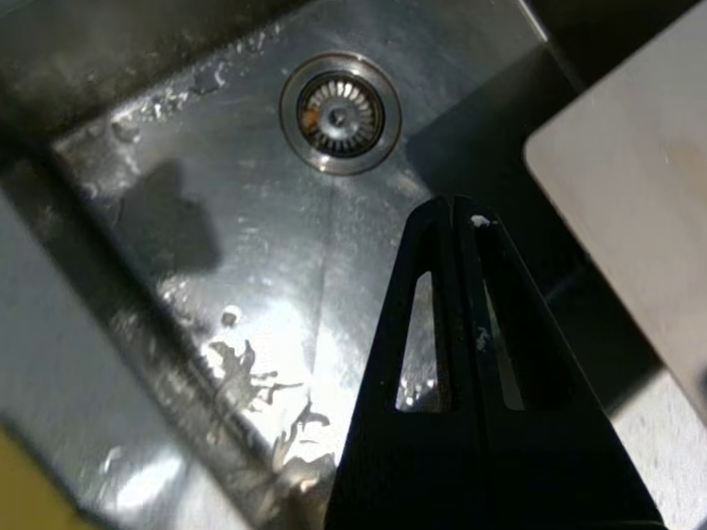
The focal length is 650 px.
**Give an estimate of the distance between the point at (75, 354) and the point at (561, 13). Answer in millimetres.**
537 millimeters

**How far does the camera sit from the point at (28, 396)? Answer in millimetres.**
364 millimeters

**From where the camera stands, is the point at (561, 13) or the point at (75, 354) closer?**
The point at (75, 354)

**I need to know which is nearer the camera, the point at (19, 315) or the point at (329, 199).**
The point at (19, 315)

